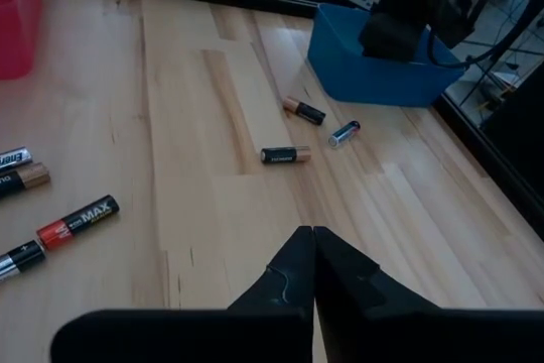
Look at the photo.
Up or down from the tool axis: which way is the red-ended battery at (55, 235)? In the tool frame, pointing straight at the red-ended battery at (55, 235) requires the gripper to move down.
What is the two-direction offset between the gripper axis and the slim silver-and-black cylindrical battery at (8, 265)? 0.167 metres to the left and 0.054 metres down to line up with the slim silver-and-black cylindrical battery at (8, 265).
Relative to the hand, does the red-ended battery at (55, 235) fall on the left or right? Left.
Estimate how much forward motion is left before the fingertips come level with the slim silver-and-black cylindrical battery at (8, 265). 0.062 metres along the approach axis.
